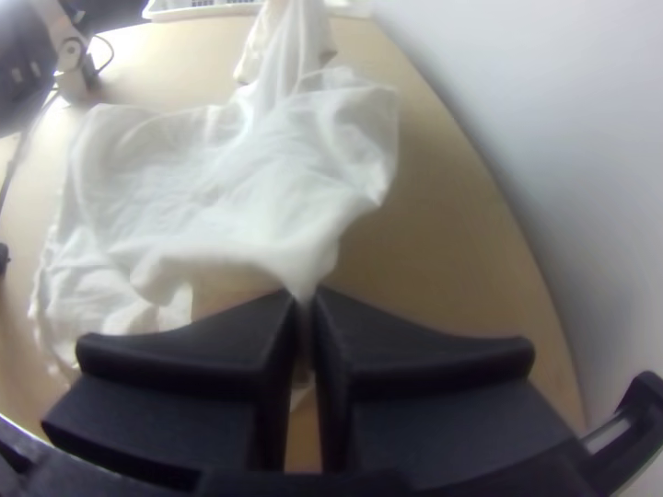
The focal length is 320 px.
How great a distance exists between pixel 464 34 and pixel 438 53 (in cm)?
12.3

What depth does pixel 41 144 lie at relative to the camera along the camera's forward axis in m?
0.32

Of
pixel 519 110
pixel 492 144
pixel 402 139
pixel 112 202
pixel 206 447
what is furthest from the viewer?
pixel 492 144

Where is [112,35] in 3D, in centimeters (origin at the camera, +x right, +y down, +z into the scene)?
(-50.4, -48.1, 47.3)

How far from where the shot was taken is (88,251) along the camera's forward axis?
251 millimetres

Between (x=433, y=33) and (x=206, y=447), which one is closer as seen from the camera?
(x=206, y=447)

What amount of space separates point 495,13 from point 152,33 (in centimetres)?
77.6

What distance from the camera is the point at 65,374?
0.672 ft

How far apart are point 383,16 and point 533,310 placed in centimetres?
110.2

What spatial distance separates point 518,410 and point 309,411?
0.862ft

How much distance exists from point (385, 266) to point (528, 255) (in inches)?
9.40

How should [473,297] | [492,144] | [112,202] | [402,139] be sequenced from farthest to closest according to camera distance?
[492,144]
[402,139]
[473,297]
[112,202]

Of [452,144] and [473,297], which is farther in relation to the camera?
[452,144]

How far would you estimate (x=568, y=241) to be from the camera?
1.582ft

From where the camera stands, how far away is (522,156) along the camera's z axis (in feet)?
1.82

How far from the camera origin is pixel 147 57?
0.44 meters

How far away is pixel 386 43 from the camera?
612mm

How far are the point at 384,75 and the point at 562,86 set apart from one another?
356mm

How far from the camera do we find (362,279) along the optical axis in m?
0.34

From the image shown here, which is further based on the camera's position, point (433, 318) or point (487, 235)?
point (487, 235)

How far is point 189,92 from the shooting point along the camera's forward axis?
41.5cm

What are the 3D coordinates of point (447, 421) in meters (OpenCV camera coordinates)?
(0.016, 0.024, 0.037)

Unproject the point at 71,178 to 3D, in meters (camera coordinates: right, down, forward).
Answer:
(-0.305, -0.074, 0.272)
